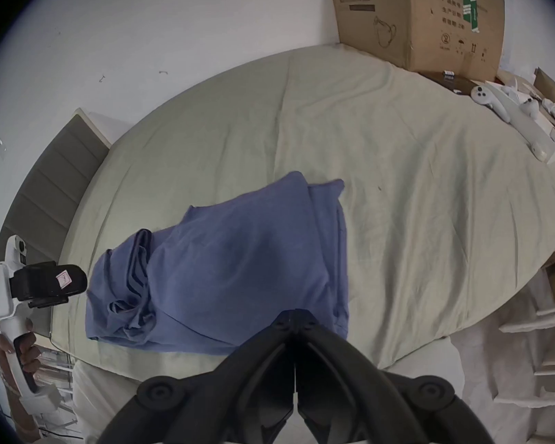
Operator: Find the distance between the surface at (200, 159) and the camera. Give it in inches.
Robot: Roughly 13.9 in.
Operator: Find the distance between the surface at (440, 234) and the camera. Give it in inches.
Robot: Roughly 6.4 in.
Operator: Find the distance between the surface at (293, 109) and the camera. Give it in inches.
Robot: Roughly 14.0 in.
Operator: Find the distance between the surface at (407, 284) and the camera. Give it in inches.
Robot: Roughly 6.0 in.
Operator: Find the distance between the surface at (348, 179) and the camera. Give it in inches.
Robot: Roughly 9.2 in.
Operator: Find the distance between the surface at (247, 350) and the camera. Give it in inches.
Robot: Roughly 2.6 in.
